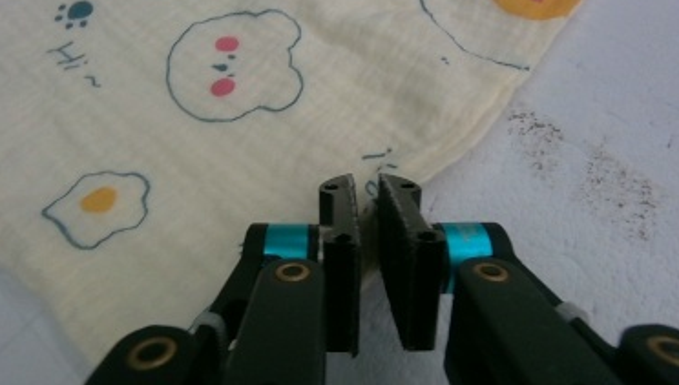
Compute the depth of the spot at pixel x=258, y=66 in camera coordinates. Measure in centimetres. Reply in plain English.
The distance from the camera to the spot at pixel x=258, y=66 is 14.2 cm.
Is the distance from the camera to the spot at pixel x=276, y=166 greater than the distance to the spot at pixel x=298, y=260? (Y/N)
Y
is the camera less than 22 cm away from the spot at pixel x=623, y=260
(Y/N)
Y
In this picture, how far from the camera is the spot at pixel x=198, y=115? Measure in centimetres. Reply in plain English.
In camera coordinates, the spot at pixel x=198, y=115 has a depth of 13.2 cm.
What's nearer the camera in this picture, the spot at pixel x=668, y=130 or the spot at pixel x=448, y=373? Reply in plain English.
Between the spot at pixel x=668, y=130 and the spot at pixel x=448, y=373, the one closer to the camera is the spot at pixel x=448, y=373.
